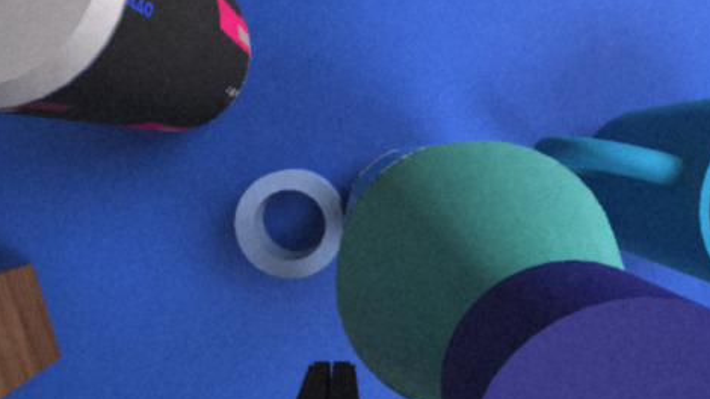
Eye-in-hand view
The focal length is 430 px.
### What distance is the roll of tape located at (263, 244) from the robot's fingertips? [inches] Round it. Reply in plain English.
The roll of tape lies roughly 3 in from the fingertips.

### The can is on the left or the right of the end effector? Reply in plain English.
In the photo, the can is found to the left of the gripper.

### From the camera, how far is the can? [inches] Round it. Reply in plain English.
The can has a depth from the camera of 4 in.

